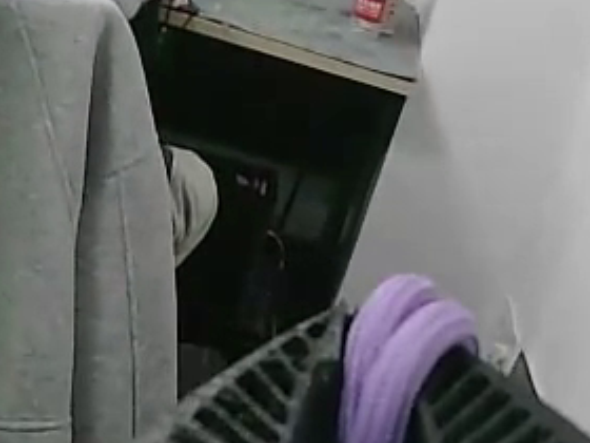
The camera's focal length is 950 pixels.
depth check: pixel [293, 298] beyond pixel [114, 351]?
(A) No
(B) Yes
(B)
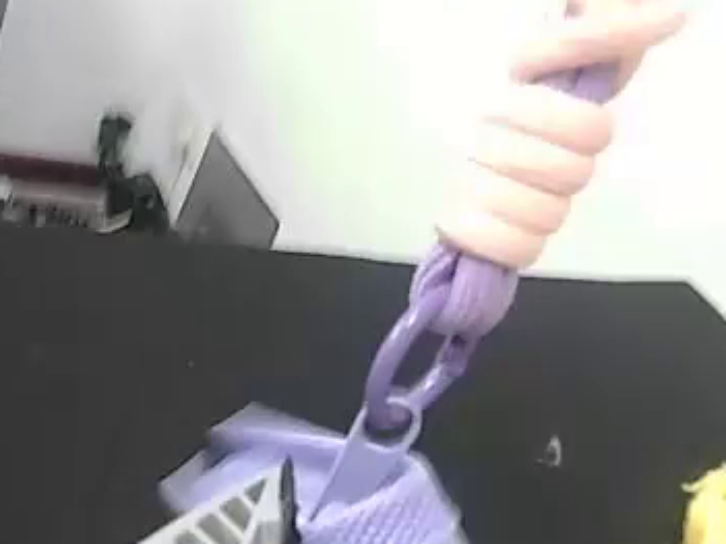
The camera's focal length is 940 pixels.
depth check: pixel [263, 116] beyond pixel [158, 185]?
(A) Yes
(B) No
(B)
